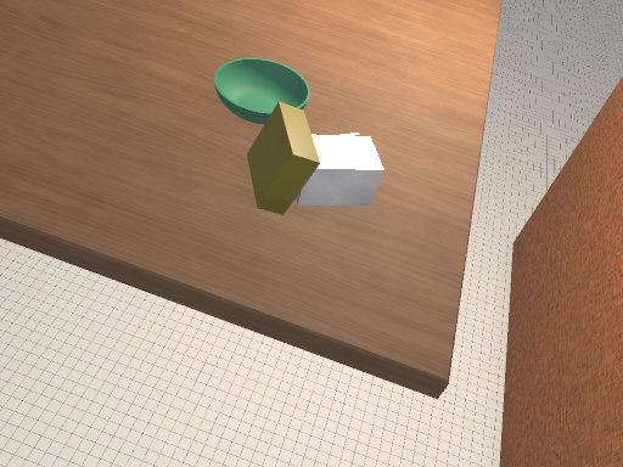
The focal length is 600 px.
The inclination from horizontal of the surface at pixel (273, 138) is 71°.
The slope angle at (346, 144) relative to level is 0°.
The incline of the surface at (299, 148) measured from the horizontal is 18°.
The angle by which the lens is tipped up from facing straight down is 45°.
